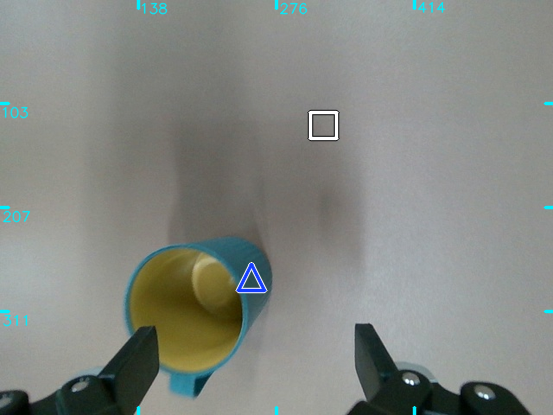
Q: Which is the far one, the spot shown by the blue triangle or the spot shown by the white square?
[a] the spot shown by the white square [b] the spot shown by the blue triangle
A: a
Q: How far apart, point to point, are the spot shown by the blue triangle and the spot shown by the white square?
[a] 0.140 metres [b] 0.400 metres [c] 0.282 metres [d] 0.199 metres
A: a
